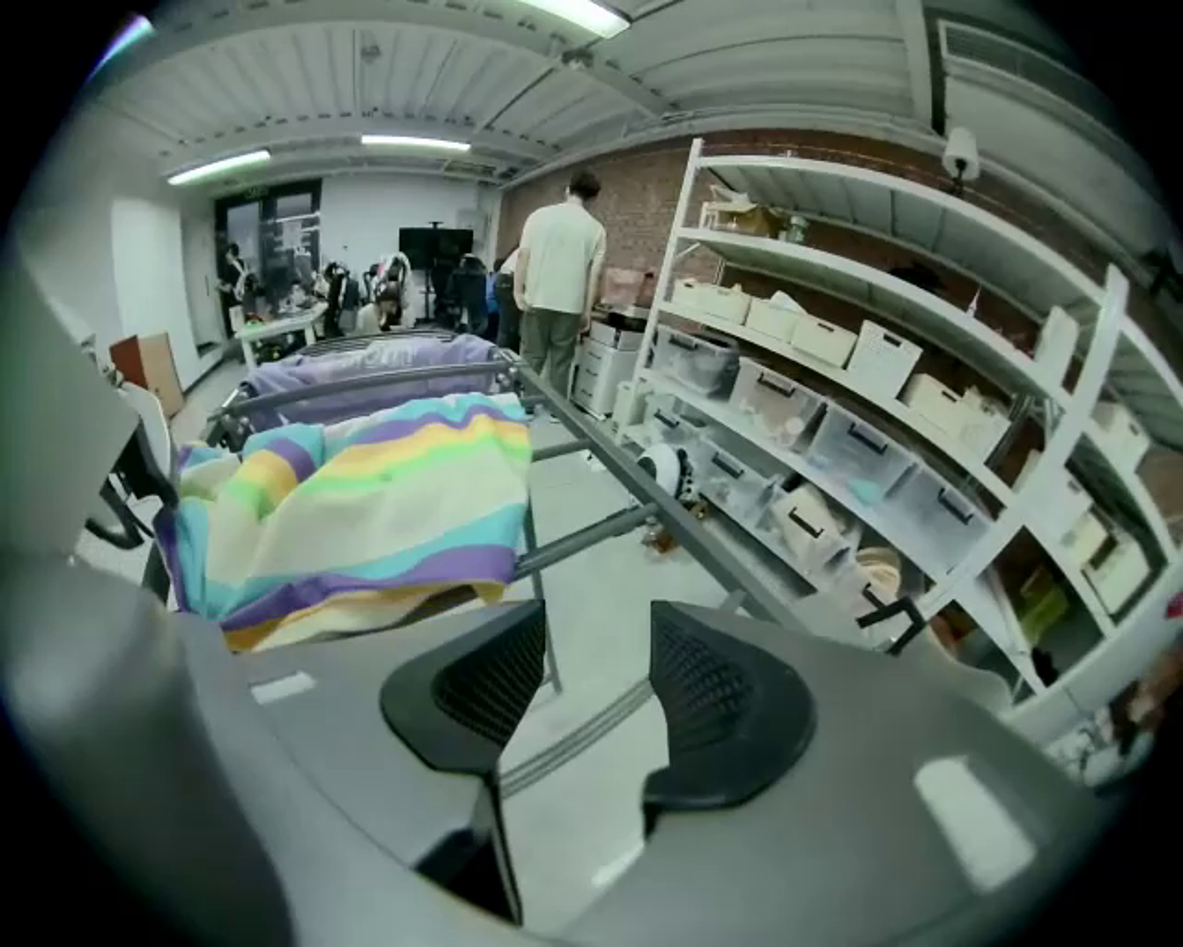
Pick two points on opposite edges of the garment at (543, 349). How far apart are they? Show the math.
Actual size ~ 38.2 cm
Endpoints: (524, 346), (573, 355)
Size in the image = sqrt((573 - 524)**2 + (355 - 346)**2) = 50 px
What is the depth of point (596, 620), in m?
0.990
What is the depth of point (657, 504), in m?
0.245
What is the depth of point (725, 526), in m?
1.552
